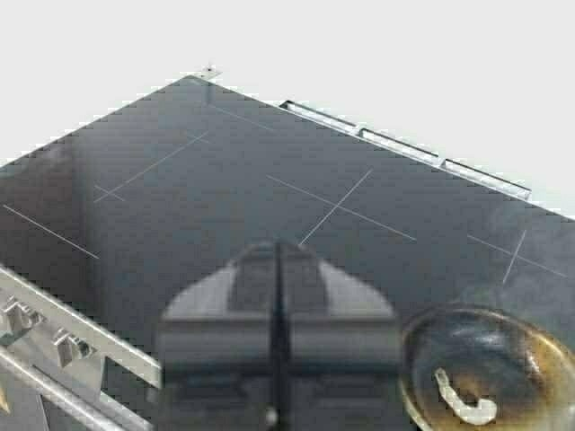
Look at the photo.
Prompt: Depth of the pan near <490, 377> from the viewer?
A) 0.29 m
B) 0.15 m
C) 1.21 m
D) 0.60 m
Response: D) 0.60 m

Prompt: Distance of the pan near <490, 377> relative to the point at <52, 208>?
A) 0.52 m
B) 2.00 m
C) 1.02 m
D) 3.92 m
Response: A) 0.52 m

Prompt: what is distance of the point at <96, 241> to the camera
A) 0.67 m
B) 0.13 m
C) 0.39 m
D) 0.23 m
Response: A) 0.67 m

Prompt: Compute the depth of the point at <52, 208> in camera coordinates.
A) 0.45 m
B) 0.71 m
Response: B) 0.71 m

